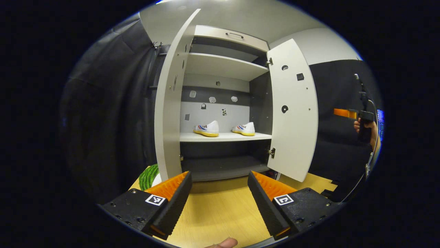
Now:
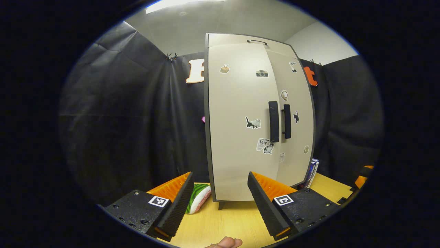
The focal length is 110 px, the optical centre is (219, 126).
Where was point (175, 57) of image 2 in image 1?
[159, 46]
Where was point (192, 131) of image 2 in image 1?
hidden
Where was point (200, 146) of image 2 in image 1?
hidden
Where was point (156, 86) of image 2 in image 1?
[136, 68]
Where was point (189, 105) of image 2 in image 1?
hidden
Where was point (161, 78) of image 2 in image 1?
[142, 61]
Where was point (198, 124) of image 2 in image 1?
hidden
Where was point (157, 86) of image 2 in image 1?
[137, 68]
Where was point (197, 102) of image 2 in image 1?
hidden
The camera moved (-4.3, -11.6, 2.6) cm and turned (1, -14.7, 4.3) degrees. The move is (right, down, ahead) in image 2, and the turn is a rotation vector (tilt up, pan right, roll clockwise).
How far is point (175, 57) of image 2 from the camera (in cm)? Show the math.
Same point in image 1: (159, 46)
Lens distortion: too large to triangulate
Depth by eye ≈ 84.4 cm
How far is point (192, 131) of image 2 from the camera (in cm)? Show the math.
Same point in image 1: hidden, so can't triangulate
Depth by eye ≈ 85.9 cm
